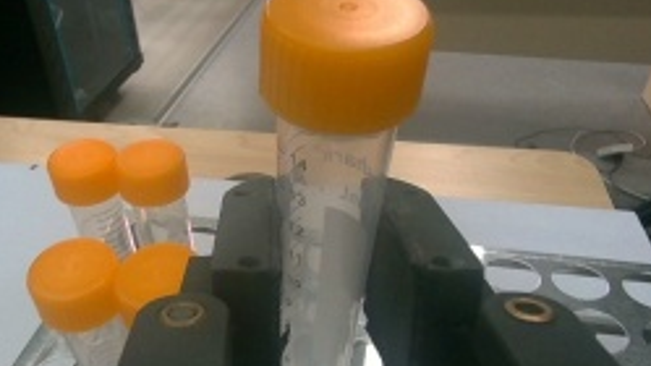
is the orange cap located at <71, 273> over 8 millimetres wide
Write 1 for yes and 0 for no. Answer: 1
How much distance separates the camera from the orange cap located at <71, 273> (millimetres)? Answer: About 128 millimetres from the camera.
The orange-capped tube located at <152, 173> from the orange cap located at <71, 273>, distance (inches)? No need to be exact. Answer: It comes to 2 inches.
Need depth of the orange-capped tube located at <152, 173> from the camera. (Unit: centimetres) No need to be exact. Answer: Maybe 16 centimetres.
